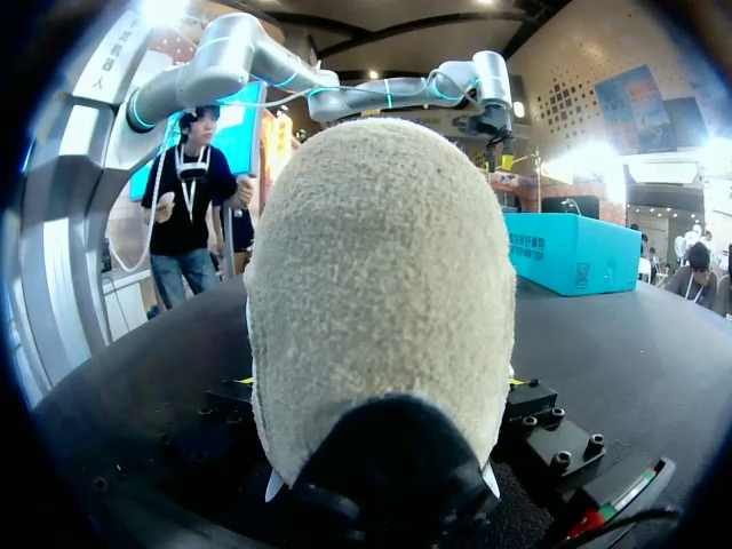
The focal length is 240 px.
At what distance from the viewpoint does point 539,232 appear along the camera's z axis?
0.395 m

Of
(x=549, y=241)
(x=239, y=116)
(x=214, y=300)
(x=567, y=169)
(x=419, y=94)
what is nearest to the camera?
(x=214, y=300)

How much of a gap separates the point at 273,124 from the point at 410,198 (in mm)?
5177

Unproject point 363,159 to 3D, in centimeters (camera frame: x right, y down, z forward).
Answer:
(-0.4, -2.5, 4.5)

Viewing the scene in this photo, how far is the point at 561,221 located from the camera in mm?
327

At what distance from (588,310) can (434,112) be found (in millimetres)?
6809

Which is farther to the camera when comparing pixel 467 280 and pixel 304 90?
pixel 304 90

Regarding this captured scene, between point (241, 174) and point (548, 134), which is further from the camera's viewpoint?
point (548, 134)

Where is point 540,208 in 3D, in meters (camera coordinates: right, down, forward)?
(3.905, -1.797, 4.835)

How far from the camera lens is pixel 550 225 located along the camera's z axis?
0.356m

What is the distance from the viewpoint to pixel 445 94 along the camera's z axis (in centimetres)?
53.2

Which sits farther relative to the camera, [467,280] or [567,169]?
[567,169]

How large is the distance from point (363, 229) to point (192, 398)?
0.565 feet

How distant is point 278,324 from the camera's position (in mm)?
46

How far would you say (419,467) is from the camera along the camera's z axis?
36 mm

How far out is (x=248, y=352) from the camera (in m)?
0.185

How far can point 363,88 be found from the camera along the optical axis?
0.539m

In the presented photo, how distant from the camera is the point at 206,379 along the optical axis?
0.138 meters

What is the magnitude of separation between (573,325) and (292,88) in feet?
2.543

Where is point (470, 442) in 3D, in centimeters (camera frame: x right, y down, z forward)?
(2.0, 3.6, 4.2)

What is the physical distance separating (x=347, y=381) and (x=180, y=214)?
124.2 centimetres

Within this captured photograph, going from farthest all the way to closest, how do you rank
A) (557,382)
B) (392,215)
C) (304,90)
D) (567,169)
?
(567,169) → (304,90) → (557,382) → (392,215)

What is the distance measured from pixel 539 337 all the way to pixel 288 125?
5388 millimetres
